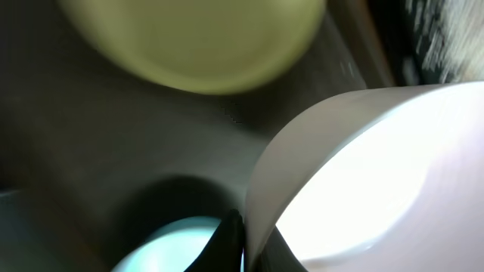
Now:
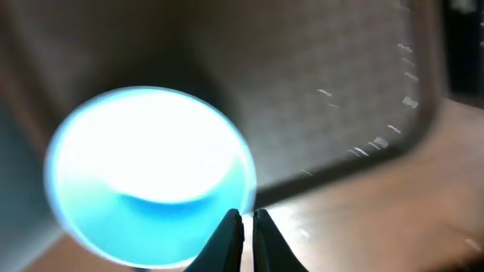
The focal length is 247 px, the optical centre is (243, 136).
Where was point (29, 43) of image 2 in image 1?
[68, 195]
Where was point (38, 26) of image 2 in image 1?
[72, 181]
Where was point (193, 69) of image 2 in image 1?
[202, 181]
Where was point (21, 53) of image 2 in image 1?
[63, 204]
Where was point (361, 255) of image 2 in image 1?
out of view
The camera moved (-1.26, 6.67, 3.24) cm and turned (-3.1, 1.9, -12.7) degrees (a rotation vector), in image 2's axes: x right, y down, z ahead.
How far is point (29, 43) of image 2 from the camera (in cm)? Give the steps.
In image 1: (68, 195)
Lens distortion: small
With the camera's turn undone = (68, 195) rotated by (3.1, -1.9, 12.7) degrees = (49, 141)
Disparity in y = 141 - 43 = 98 px
Pixels from centre = 141 - 136 = 5 px
Depth = (focal length × move down - pixels from centre × move ahead) / disparity = (247 × 6.67 - 5 × 3.24) / 98 = (1647.49 - 16.2) / 98 = 1631.29 / 98 = 16.6 cm
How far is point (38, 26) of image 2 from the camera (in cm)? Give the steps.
In image 1: (72, 181)
Lens distortion: small
With the camera's turn undone = (72, 181) rotated by (3.1, -1.9, 12.7) degrees = (56, 128)
Disparity in y = 128 - 26 = 102 px
Pixels from centre = 128 - 136 = -8 px
Depth = (focal length × move down - pixels from centre × move ahead) / disparity = (247 × 6.67 - (-8) × 3.24) / 102 = (1647.49 - (-25.92)) / 102 = 1673.41 / 102 = 16.4 cm
